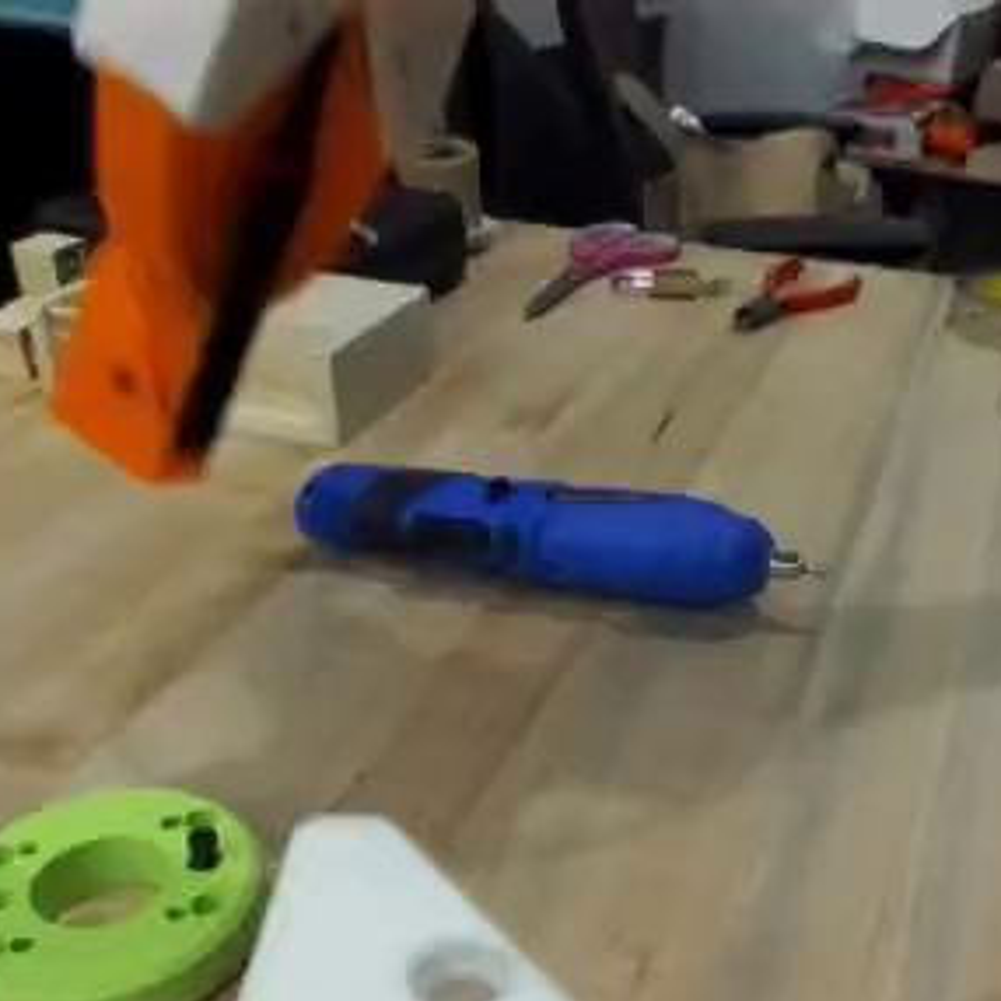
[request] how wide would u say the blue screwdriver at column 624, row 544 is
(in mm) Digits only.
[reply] 42
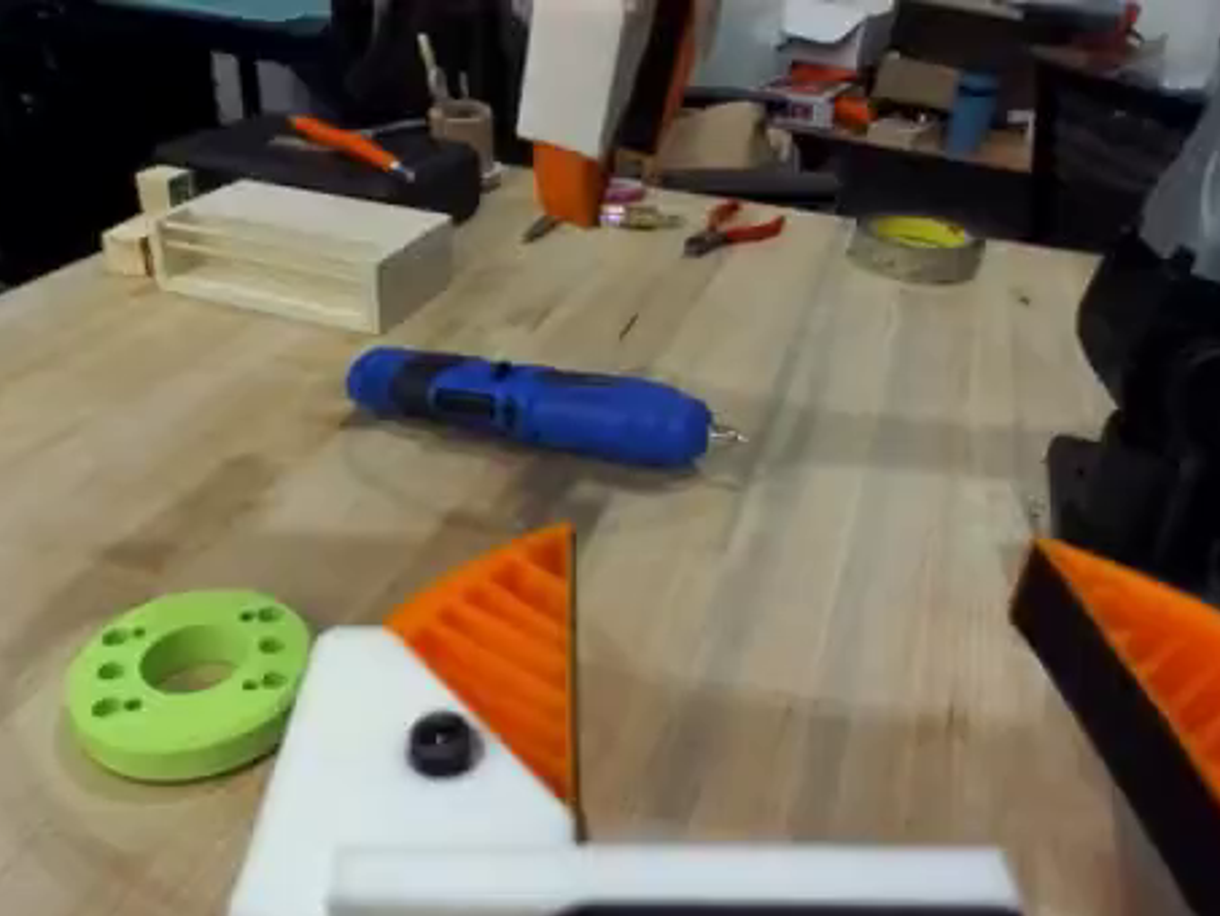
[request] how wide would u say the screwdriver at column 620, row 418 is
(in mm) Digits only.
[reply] 42
